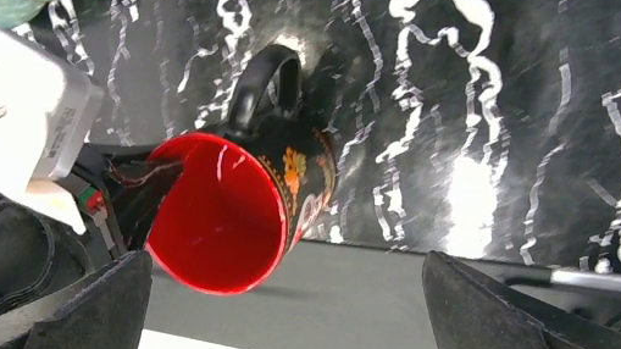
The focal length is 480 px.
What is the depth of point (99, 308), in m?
0.109
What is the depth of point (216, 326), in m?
0.454
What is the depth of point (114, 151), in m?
0.273
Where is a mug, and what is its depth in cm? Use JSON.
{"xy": [228, 248], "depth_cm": 33.8}
